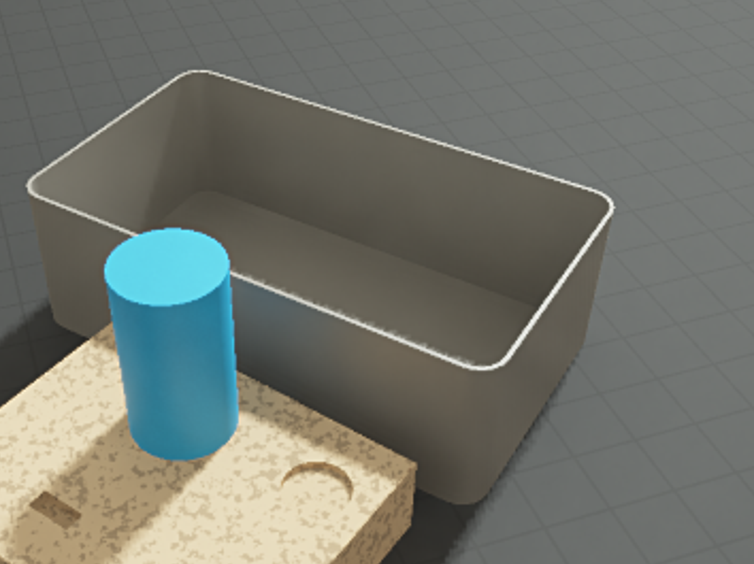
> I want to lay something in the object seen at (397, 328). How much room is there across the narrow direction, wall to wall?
114 millimeters
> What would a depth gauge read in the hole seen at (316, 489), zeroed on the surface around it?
3 millimeters
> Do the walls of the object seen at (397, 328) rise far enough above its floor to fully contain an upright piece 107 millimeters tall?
Nope
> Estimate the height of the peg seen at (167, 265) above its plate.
68 millimeters
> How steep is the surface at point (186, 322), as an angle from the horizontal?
90°
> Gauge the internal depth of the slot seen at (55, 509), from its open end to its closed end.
5 millimeters
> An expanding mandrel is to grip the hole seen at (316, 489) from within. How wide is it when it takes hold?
24 millimeters
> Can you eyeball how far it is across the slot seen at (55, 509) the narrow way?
7 millimeters
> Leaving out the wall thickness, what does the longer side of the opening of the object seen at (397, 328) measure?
200 millimeters
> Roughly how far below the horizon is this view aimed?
39°
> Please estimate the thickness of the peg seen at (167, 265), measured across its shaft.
38 millimeters
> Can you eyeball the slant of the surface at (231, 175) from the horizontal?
90°
